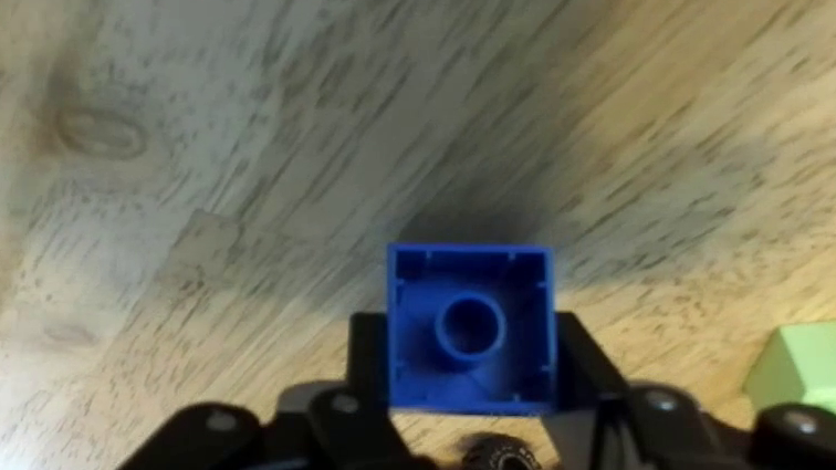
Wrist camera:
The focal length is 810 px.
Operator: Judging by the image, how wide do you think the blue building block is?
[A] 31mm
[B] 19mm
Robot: A
